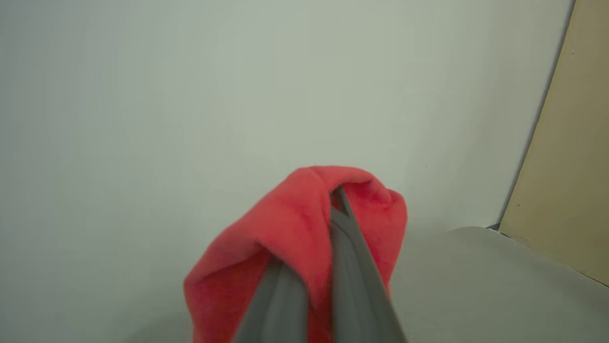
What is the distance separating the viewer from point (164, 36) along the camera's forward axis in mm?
346

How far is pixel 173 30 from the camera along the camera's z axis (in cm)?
34.8

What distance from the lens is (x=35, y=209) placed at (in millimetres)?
332

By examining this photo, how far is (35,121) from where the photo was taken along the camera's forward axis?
31.1cm

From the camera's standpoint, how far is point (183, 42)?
1.171 ft

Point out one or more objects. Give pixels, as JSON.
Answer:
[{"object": "red fabric", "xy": [288, 227]}, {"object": "seat", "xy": [486, 292]}, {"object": "beige panel", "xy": [585, 143]}]
